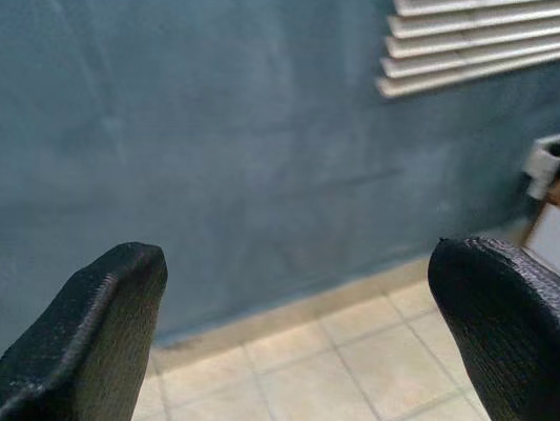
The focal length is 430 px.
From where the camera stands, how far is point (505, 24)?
0.65 m

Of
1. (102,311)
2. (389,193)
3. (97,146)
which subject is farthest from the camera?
(389,193)

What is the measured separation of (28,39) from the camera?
1.495 feet

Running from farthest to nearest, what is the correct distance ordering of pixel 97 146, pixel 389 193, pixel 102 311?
pixel 389 193
pixel 97 146
pixel 102 311

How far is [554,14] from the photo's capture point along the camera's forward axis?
0.67 metres

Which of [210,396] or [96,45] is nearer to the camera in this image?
[96,45]

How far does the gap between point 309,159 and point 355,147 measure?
0.293 ft

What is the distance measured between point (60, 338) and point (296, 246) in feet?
2.57

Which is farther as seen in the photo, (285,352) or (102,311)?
(285,352)

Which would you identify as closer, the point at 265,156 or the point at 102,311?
the point at 102,311

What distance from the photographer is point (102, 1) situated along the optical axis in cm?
46.3

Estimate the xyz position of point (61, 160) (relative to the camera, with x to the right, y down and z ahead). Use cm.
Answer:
(-28.2, -6.4, 54.7)

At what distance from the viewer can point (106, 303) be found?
0.07m

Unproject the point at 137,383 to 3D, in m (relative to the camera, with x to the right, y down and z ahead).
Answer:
(-0.029, 0.035, 0.085)

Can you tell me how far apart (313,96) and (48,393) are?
2.032ft

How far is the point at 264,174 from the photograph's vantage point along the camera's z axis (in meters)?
0.70

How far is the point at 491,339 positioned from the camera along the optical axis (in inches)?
3.04

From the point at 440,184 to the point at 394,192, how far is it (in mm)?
117

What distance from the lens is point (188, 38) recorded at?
52.1cm

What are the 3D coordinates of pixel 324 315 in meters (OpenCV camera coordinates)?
(0.102, 0.241, 0.986)

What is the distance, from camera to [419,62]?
0.63 m

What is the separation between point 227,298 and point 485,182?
0.62 meters

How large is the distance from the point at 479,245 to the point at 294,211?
698mm
